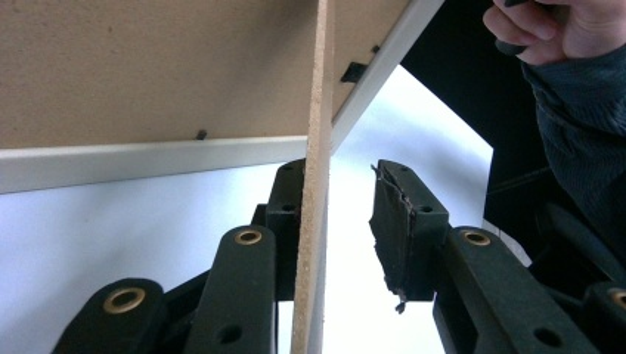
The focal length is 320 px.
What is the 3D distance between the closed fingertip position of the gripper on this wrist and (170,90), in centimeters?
9.9

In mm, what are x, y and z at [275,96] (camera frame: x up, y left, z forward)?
(49, 23, 194)

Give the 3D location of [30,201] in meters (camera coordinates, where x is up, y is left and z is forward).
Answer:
(-0.011, 0.131, 0.147)

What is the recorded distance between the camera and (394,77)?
0.475 meters

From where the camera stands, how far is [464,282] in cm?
6.4

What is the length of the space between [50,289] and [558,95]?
0.370 metres

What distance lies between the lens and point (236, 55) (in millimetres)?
155

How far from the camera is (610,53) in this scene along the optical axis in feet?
0.747

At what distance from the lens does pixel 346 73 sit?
0.682 ft

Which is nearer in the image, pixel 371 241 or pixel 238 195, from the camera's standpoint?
pixel 238 195

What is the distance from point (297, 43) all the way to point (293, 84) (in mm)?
29

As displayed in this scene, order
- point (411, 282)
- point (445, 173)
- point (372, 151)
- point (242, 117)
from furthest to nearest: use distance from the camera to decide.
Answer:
point (445, 173), point (372, 151), point (242, 117), point (411, 282)

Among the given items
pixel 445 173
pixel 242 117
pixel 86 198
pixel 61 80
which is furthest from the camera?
pixel 445 173

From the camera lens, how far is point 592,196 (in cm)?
32.1

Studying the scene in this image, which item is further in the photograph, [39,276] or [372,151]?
[372,151]

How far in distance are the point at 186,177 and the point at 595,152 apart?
0.355m

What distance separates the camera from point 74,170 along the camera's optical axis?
0.503 feet

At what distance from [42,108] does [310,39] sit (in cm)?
12.5

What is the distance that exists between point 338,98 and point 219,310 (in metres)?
0.194

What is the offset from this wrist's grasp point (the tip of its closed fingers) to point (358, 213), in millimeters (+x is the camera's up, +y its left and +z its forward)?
(-21, -26, 144)

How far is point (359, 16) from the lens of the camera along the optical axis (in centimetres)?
17.5

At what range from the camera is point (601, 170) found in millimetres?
304

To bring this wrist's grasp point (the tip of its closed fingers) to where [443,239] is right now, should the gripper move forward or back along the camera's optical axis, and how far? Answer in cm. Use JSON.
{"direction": "back", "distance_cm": 3.7}

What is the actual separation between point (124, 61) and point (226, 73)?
4.6cm

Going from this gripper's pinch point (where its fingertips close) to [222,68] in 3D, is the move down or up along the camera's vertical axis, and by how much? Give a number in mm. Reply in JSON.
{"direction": "up", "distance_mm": 61}

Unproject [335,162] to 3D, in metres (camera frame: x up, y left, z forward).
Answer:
(0.013, -0.020, 0.281)

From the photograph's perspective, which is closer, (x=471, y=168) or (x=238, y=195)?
(x=238, y=195)
